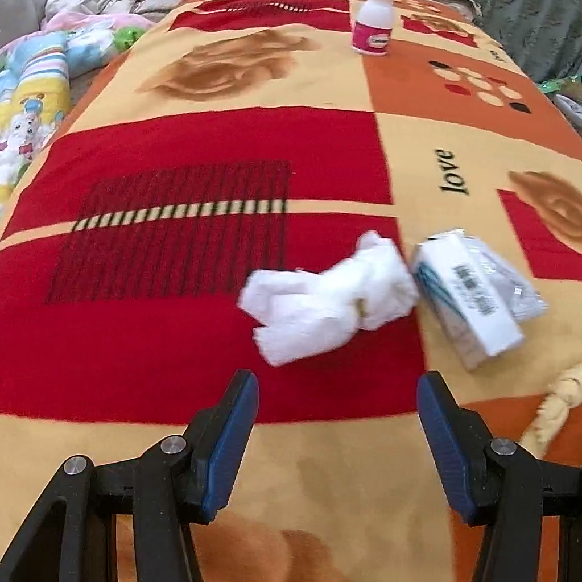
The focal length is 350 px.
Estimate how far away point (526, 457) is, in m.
0.071
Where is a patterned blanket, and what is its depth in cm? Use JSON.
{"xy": [206, 151], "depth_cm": 23.9}
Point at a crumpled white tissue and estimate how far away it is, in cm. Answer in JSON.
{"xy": [327, 302], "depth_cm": 14.6}
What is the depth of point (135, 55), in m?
0.319
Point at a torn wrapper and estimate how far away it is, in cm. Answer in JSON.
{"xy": [517, 278], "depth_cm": 18.0}
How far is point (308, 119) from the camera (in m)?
0.274
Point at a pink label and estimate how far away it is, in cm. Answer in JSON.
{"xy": [371, 39], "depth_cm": 36.1}
